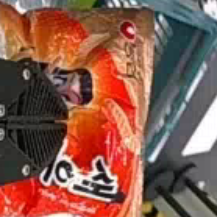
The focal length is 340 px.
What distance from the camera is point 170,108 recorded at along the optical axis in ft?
1.02

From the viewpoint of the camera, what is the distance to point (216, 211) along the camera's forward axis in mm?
2610

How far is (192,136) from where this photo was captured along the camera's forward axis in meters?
2.51

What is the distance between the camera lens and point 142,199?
8.567 feet

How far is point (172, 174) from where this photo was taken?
2604 mm

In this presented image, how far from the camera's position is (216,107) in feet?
7.96

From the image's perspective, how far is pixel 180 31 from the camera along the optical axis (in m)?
0.30

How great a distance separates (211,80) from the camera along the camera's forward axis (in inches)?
85.07
